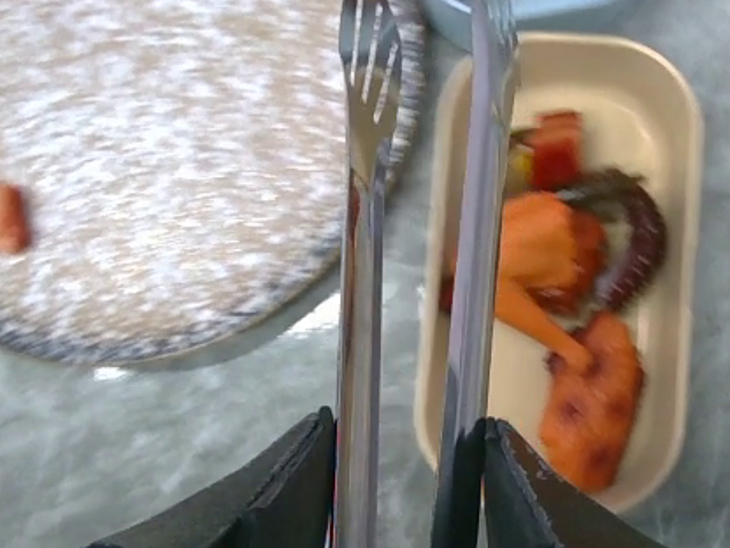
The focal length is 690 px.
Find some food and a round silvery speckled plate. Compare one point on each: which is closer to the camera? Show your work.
Food: pixel (588, 417), depth ≈ 28.0 cm
Round silvery speckled plate: pixel (151, 69), depth ≈ 31.8 cm
Compare the depths: 28.0 < 31.8
Answer: food
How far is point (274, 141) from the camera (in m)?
0.312
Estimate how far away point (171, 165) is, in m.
0.314
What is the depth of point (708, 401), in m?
0.303
